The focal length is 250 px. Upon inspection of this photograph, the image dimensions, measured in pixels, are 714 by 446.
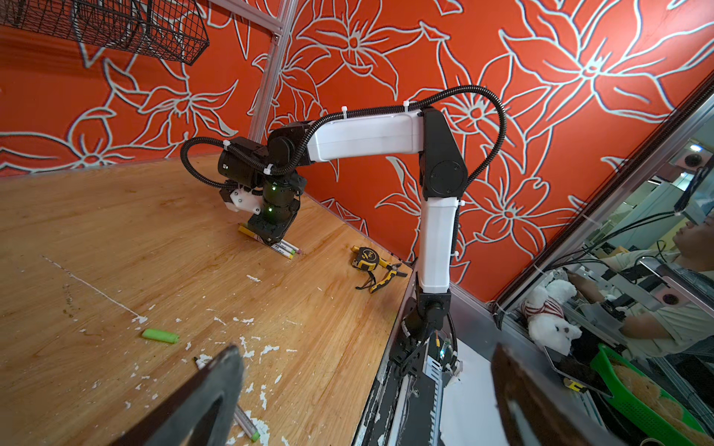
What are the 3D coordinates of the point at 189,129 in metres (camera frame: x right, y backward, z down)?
(-0.497, -0.717, -0.227)

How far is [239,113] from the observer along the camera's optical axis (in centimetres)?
84.6

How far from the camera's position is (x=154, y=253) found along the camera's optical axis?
1.481 feet

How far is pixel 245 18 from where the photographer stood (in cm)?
68.6

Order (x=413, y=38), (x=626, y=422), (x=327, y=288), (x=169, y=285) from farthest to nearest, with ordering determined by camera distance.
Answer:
(x=626, y=422) → (x=413, y=38) → (x=327, y=288) → (x=169, y=285)

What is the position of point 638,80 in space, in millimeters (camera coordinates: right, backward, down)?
(615, -557, -278)

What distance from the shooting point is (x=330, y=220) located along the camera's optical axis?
31.58 inches

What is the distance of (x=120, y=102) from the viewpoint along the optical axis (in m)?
0.55

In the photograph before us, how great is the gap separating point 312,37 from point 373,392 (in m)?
0.90

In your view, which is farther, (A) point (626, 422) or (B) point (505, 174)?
(A) point (626, 422)

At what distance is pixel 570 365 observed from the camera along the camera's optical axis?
708mm

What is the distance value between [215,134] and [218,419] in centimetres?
89.6

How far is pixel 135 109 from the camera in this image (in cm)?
57.8

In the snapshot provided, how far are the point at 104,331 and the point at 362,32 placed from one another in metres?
0.83

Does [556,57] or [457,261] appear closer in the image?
[556,57]

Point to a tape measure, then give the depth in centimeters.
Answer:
(367,255), 68.2 centimeters

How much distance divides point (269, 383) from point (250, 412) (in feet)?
0.13

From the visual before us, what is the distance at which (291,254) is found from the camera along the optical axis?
1.976ft
